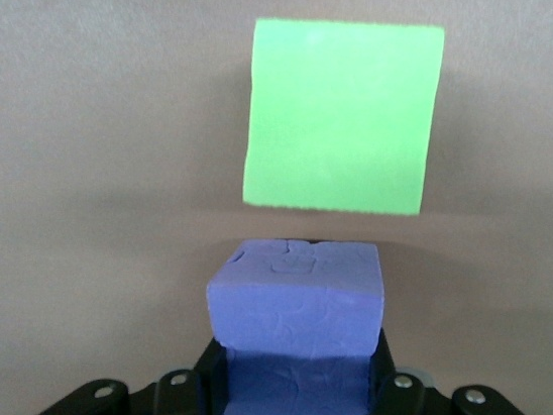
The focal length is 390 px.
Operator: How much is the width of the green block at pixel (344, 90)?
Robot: Approximately 0.056 metres.
